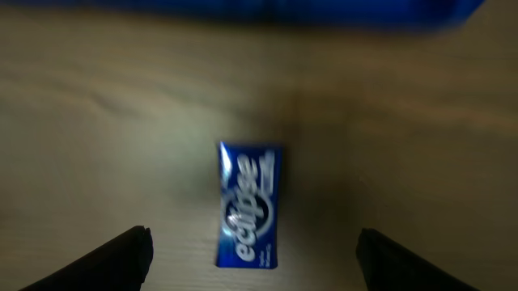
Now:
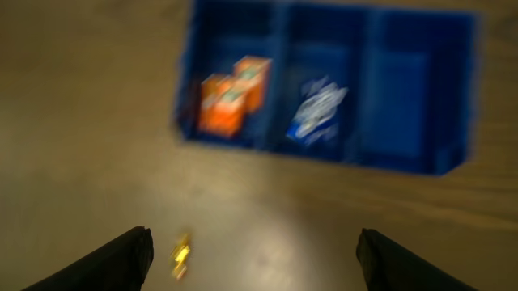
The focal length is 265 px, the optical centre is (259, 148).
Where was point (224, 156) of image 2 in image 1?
[134, 29]
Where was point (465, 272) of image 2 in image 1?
[478, 209]
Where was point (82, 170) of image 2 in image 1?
out of view
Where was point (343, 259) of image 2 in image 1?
[308, 189]
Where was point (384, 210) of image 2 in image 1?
[372, 118]
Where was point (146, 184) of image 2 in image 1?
[11, 70]
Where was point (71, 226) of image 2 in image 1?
out of view
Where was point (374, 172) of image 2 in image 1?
[361, 62]
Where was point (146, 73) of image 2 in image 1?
out of view
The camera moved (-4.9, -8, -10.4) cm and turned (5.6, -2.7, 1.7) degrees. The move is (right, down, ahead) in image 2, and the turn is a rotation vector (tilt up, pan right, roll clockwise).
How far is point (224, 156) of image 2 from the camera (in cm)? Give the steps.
Match in image 1: (134, 29)
Lens distortion: small
Corrected for the turn = (134, 29) rotated by (-5.6, 2.7, -1.7) degrees = (150, 64)
Shift in y = 64 - 156 = -92 px
Pixels from centre = 64 - 148 = -84 px
Depth = (focal length · move down - pixels from centre · move ahead) / shift = (265 · (-8) - (-84) · (-10.4)) / (-92) = (-2120 - 873.6) / (-92) = -2993.6 / (-92) = 32.5 cm
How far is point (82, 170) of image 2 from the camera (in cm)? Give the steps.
Match in image 1: out of view, so can't triangulate
Depth ≈ 33.0 cm
